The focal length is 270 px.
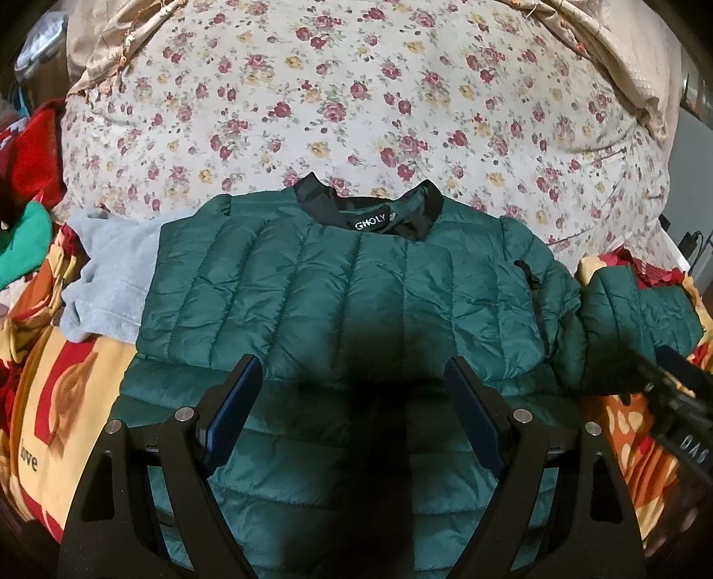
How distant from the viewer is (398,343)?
0.684ft

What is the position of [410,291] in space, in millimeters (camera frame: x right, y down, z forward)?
(51, -1, 240)

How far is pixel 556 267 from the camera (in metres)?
0.281

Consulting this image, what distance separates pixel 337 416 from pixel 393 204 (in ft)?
0.794

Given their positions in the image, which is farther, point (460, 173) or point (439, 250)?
point (460, 173)

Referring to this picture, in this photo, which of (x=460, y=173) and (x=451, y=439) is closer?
(x=451, y=439)

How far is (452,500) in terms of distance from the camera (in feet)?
0.455

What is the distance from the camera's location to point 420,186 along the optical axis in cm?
33.0

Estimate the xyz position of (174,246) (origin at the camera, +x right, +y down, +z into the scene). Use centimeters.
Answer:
(-19.0, -4.9, 24.5)

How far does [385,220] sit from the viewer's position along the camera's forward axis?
0.303m

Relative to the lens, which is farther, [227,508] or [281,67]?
[281,67]

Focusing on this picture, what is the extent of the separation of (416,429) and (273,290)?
161mm

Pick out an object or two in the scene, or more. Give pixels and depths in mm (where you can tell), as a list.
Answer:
- grey garment [112,285]
- large floral quilt [357,98]: 311 mm
- dark green quilted jacket [339,303]: 223 mm

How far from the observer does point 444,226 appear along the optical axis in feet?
0.994

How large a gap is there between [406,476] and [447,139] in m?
0.401

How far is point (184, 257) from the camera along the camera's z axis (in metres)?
0.239

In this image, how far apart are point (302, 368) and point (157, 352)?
138 mm

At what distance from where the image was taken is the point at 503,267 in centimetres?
26.3
